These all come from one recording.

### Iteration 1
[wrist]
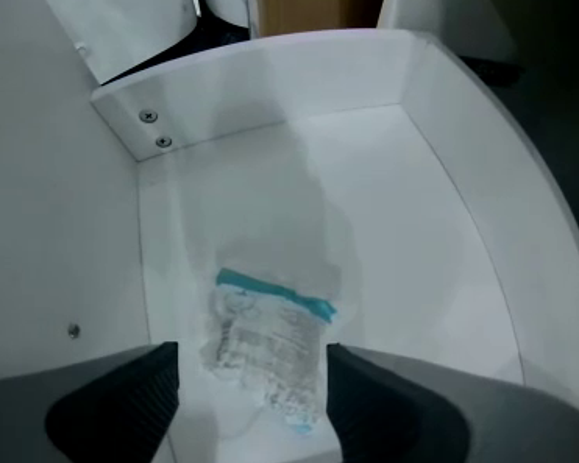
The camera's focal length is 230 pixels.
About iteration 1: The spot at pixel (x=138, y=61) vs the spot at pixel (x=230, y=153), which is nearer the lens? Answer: The spot at pixel (x=230, y=153).

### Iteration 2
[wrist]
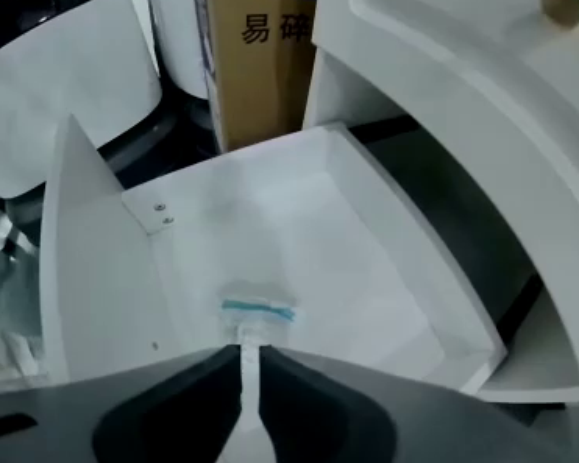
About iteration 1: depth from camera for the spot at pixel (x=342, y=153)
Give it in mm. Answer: 206mm.
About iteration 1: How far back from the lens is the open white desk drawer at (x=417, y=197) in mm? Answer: 196mm.
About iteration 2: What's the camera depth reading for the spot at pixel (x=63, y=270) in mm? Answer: 89mm.
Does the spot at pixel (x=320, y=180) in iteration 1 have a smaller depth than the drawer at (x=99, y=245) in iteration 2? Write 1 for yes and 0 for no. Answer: 0
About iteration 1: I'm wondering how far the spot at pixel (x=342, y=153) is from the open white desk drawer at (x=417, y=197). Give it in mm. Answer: 75mm.
